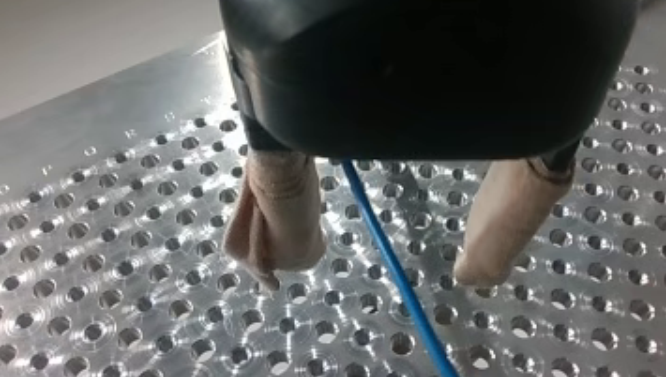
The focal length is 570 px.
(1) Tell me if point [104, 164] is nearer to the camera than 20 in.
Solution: yep
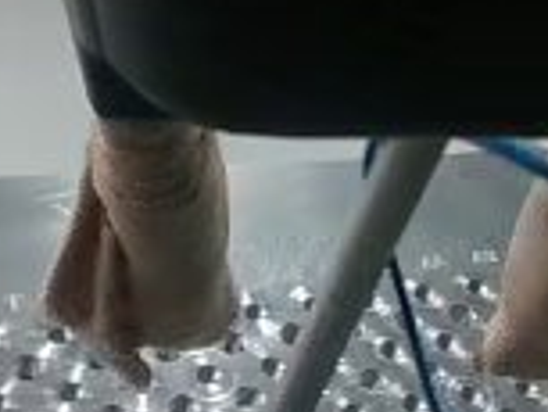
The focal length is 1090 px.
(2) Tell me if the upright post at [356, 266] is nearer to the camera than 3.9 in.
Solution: nope
